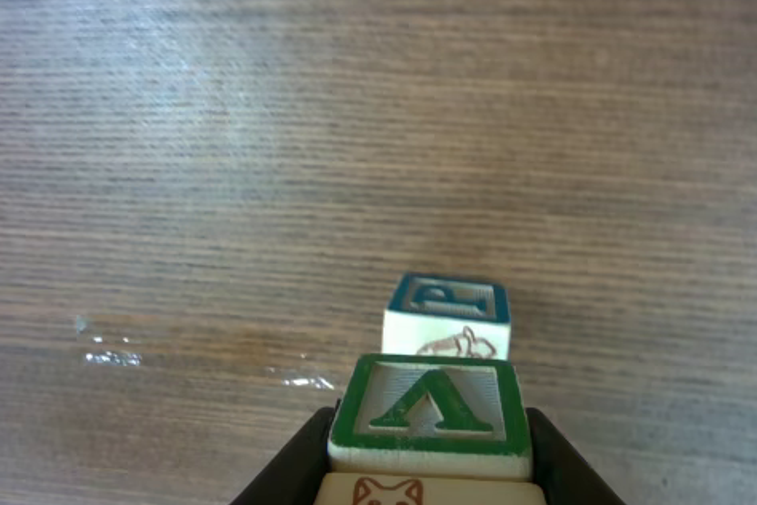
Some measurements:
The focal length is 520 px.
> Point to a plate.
I'd need a view that shows the plate, and this one doesn't.
> What's the spacing between the jaw tips and the green-letter cube at (435, 401)?
The gap between the jaw tips and the green-letter cube at (435, 401) is about 0.4 inches.
